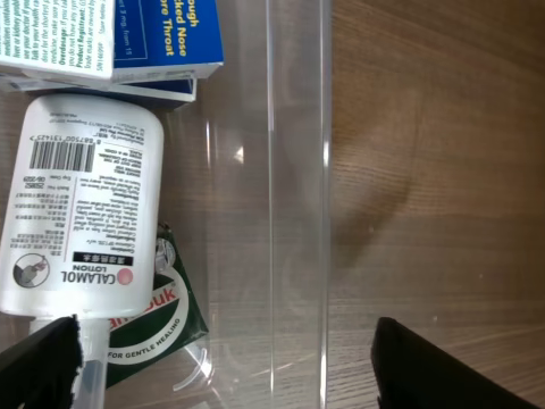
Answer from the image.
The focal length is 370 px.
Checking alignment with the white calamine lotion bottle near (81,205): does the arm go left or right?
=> left
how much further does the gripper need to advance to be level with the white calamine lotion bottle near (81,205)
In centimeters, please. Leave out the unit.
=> 6.4
